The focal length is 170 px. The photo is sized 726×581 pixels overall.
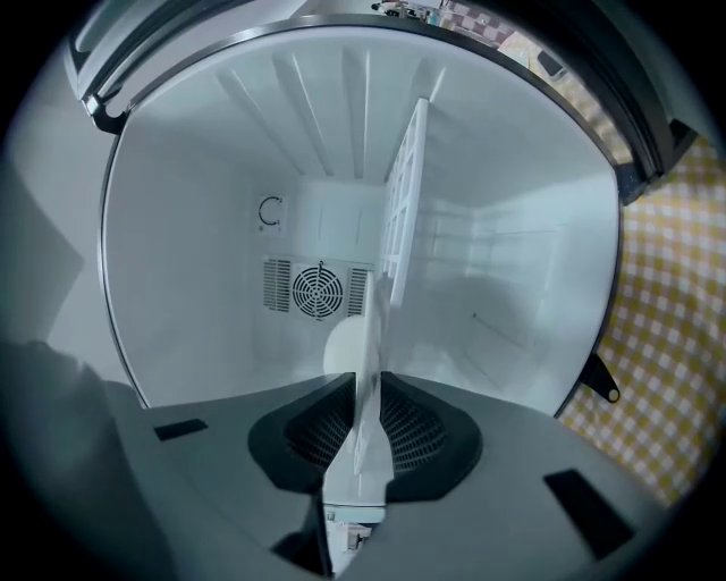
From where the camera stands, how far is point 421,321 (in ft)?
0.91

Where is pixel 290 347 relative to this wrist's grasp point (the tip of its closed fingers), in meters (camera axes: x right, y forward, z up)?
(-0.121, 0.181, -0.050)

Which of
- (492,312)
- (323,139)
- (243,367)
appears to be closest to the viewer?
(323,139)

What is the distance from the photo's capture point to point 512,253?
0.562ft

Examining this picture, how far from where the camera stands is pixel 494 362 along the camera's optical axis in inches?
7.17

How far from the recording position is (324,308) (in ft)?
0.87

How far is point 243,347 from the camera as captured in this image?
0.26 meters

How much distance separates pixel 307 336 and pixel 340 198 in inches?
8.99

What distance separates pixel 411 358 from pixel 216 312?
322mm

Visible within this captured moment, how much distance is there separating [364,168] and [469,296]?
242mm

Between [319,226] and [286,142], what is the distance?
0.409 feet

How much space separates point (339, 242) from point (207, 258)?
0.18 metres

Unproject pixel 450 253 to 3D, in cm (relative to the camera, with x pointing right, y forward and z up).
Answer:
(14.0, 25.2, 5.8)

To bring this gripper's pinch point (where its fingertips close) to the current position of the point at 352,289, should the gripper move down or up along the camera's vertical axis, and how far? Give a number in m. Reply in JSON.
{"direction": "up", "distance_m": 0.053}

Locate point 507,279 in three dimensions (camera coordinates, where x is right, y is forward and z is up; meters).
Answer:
(0.182, 0.178, 0.013)

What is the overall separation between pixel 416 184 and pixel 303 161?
6.38 inches

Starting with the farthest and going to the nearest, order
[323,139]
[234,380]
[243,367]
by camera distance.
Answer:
1. [243,367]
2. [234,380]
3. [323,139]

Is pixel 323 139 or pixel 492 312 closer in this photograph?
pixel 323 139

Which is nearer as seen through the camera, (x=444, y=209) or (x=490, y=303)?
(x=490, y=303)

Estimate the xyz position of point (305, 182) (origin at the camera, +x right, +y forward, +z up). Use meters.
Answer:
(-0.084, 0.223, 0.160)

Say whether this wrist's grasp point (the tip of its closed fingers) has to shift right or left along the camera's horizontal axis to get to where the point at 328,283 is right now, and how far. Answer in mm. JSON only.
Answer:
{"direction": "left", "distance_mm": 44}

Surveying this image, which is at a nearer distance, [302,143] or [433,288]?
[302,143]

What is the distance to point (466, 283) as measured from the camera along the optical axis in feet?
0.84

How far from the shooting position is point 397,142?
12.2 cm

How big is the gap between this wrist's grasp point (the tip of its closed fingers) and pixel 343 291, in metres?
0.16

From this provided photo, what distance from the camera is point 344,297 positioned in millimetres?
263

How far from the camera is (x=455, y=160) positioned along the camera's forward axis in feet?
0.42
